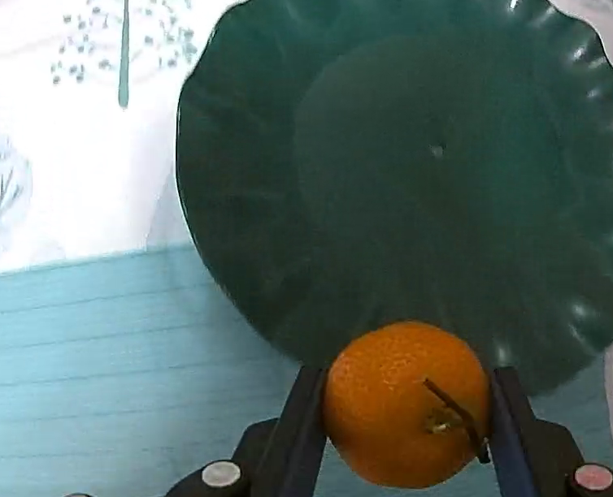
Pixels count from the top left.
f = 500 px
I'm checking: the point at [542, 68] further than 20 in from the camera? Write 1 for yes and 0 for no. 0
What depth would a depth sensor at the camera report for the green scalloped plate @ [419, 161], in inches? 9.0
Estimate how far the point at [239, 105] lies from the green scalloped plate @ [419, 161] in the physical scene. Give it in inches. 3.4
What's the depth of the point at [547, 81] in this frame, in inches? 9.6
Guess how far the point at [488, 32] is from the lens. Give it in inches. 9.7
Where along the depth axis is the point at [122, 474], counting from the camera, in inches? 7.6
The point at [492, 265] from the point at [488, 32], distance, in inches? 5.2
